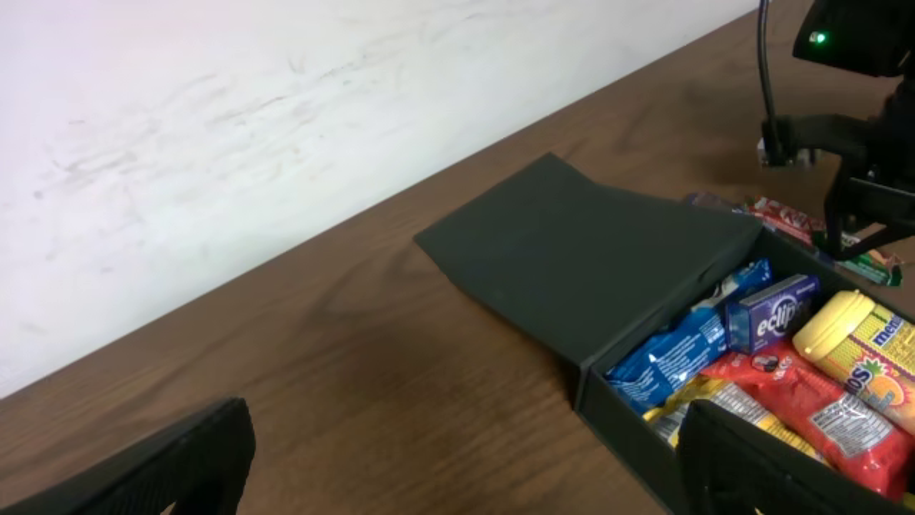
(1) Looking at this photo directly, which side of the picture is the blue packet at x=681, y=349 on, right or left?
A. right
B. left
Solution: A
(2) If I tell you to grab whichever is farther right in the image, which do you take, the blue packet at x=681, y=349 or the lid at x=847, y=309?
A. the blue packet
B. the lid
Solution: B
